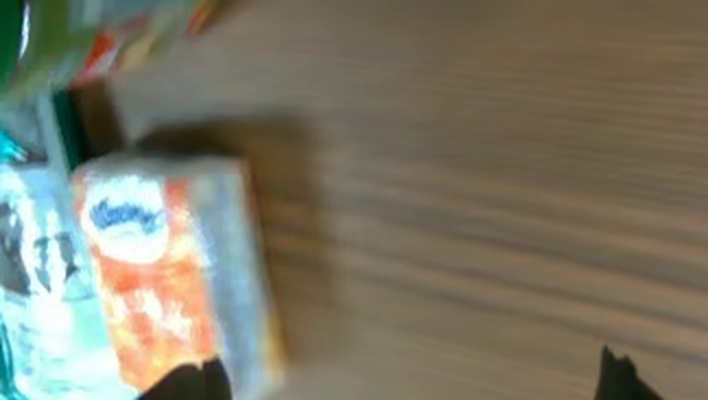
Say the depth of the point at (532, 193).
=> 17cm
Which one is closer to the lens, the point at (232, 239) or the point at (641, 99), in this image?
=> the point at (641, 99)
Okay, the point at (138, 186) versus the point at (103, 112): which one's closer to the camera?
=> the point at (138, 186)
